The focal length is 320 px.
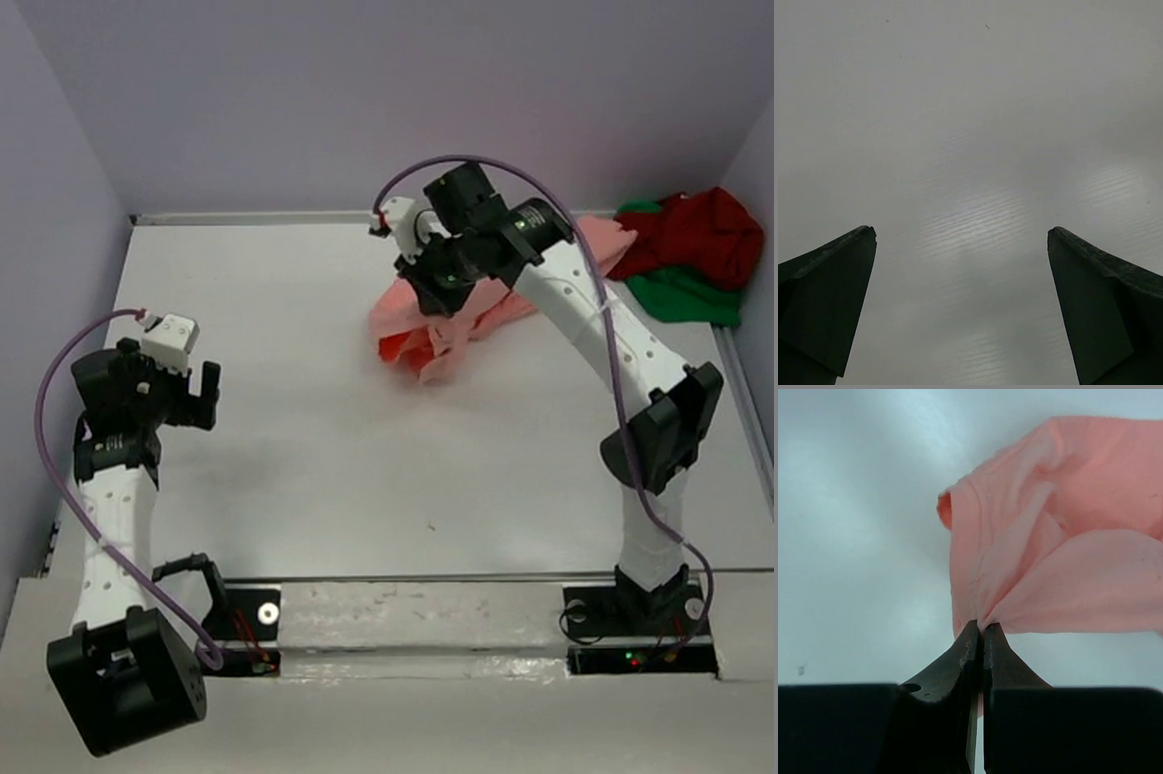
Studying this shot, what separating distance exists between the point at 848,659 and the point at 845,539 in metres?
0.146

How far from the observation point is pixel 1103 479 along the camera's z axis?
0.324 metres

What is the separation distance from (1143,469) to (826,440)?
339 mm

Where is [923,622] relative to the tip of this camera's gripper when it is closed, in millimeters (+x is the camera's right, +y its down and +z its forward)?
(-62, 29, 236)

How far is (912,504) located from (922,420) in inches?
3.41

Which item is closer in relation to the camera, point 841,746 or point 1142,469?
point 841,746

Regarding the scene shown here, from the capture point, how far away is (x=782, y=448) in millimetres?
345

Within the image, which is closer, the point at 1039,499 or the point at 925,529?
the point at 1039,499

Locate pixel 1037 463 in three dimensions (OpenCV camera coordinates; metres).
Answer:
(0.066, -0.115, 0.307)

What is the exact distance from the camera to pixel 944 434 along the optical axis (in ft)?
1.114

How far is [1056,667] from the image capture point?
15.70 inches

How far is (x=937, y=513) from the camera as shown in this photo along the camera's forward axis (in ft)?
1.171

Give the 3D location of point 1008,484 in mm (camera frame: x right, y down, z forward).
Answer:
(36, -92, 297)

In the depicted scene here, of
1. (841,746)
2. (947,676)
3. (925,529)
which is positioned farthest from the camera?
(925,529)

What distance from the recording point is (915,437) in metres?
0.341

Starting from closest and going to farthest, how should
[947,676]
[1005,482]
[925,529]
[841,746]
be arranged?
[841,746] < [947,676] < [1005,482] < [925,529]

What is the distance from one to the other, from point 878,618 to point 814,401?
238mm

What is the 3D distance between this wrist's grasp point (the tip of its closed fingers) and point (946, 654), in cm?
5.0

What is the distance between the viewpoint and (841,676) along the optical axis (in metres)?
0.402

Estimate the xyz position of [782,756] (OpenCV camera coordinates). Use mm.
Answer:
(-18, 17, 31)

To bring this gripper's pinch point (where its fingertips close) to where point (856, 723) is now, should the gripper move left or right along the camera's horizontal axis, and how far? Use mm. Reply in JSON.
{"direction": "left", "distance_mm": 18}

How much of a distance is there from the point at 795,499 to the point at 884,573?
0.122 m

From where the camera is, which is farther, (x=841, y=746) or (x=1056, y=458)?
(x=1056, y=458)

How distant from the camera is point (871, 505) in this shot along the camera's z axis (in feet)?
1.169

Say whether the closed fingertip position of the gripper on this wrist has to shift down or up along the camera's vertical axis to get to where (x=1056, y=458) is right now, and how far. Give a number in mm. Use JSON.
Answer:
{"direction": "up", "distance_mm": 143}

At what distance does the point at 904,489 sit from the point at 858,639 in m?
0.185

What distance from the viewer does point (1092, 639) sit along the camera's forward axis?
39.0cm
